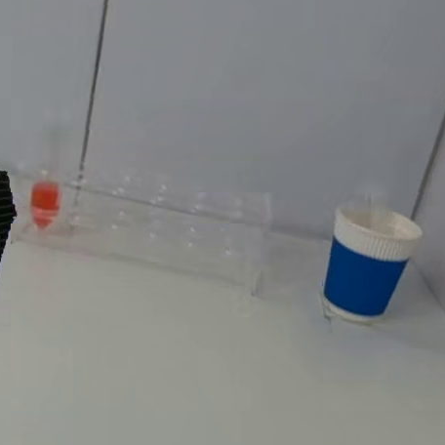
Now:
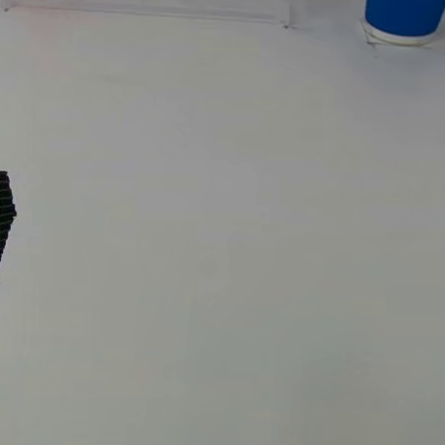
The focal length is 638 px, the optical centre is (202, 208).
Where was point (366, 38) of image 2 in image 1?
[323, 311]
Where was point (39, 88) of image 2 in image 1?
[31, 321]
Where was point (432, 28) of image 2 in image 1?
[381, 311]
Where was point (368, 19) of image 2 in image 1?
[326, 294]
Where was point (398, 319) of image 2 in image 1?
out of view
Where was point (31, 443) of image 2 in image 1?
out of view
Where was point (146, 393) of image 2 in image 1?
out of view
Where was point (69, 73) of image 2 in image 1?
[60, 311]
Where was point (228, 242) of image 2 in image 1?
out of view
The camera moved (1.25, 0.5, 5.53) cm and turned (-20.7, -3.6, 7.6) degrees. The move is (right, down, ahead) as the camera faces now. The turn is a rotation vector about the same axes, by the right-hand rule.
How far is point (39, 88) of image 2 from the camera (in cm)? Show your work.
In image 1: (31, 321)
Lens distortion: small
Without the rotation = (31, 321) rotated by (20.7, 3.6, -7.6) degrees = (75, 107)
Shift in x = 75 - 39 = 36 px
Pixels from centre = 75 - 202 = -127 px
Depth = (focal length * move right - pixels from centre * move ahead) / shift = (638 * 1.25 - (-127) * 5.53) / 36 = (797.5 - (-702.31)) / 36 = 1499.81 / 36 = 41.7 cm
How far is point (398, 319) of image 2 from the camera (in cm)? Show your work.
In image 1: out of view, so can't triangulate
Depth: about 28.1 cm
